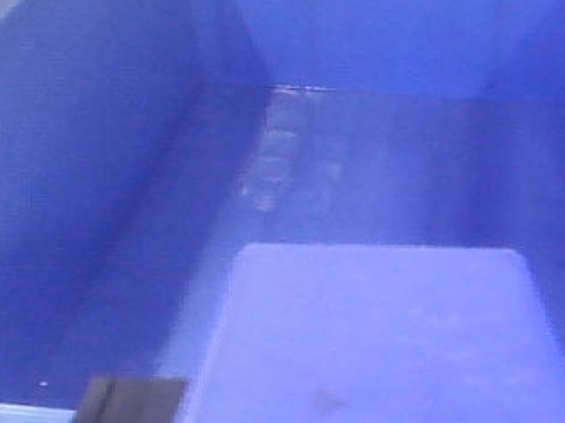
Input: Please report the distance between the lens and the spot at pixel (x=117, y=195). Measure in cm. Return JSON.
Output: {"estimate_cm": 54.9}
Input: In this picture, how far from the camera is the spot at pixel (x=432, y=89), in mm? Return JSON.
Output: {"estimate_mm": 648}
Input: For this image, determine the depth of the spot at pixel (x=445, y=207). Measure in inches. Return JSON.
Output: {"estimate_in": 21.7}
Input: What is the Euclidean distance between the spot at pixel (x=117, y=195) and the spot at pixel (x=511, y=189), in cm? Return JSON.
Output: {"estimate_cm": 24.5}
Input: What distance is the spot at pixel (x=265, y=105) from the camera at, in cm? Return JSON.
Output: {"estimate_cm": 65.7}
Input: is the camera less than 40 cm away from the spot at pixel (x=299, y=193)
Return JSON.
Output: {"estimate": false}
